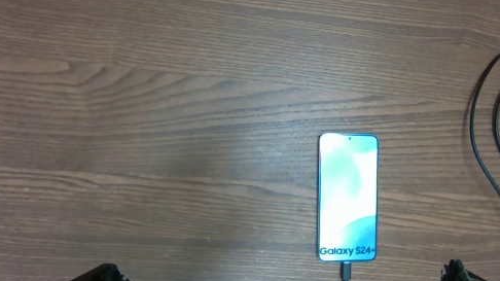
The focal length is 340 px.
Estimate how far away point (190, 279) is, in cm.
39.6
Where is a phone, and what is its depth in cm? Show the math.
Pixel: (346, 149)
Edges: (347, 261), (348, 134)
Apparent span = √((348 - 347)² + (261 - 134)²) = 127 px
Physical span ≈ 15.7 cm
Depth = focal length · physical span / apparent span = 340 · 15.7 / 127 = 42.0 cm
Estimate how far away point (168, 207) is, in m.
0.39
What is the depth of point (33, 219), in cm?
37.2
